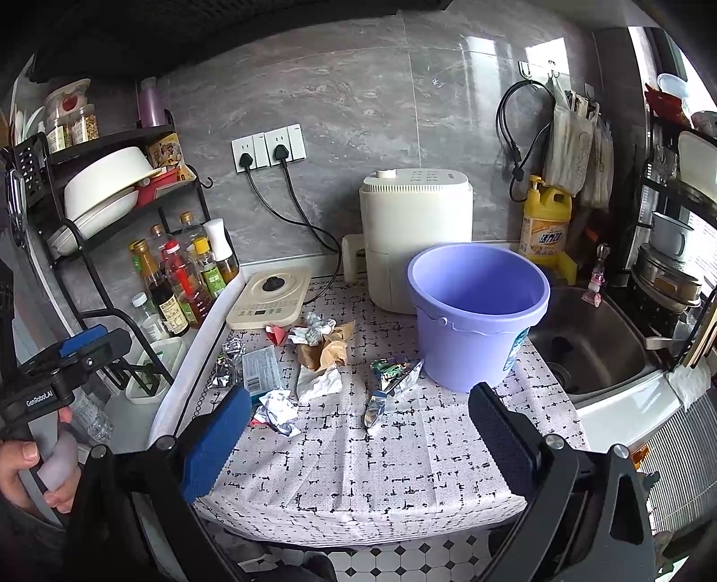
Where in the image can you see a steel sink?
[596,340]

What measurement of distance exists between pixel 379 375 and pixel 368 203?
0.275 meters

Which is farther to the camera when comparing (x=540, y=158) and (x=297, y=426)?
(x=540, y=158)

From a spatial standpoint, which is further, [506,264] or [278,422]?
[506,264]

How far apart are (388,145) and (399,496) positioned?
0.655 m

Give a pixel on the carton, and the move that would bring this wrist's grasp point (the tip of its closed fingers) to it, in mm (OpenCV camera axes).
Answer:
(261, 370), offset (-163, 71, 305)

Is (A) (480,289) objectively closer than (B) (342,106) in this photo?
Yes

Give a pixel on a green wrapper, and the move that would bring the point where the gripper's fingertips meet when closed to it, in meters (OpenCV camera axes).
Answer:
[389,370], offset (0.043, 0.053, 0.254)

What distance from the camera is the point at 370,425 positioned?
35.3 cm

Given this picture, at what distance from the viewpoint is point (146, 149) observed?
1.575ft

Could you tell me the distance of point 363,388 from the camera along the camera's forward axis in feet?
1.362

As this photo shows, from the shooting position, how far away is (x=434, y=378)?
0.396m

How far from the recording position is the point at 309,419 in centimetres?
37.7

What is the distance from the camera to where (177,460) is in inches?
2.44

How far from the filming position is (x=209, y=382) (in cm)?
45.2

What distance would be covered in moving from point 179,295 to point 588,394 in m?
0.840

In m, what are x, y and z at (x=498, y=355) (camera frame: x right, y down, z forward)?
(0.174, 0.060, 0.307)

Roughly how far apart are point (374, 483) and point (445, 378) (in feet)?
0.573

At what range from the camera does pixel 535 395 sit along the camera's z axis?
339mm

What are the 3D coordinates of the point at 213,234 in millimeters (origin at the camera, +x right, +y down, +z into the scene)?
(-356, -177, 595)

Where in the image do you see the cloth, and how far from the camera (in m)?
[381,466], 0.307 m
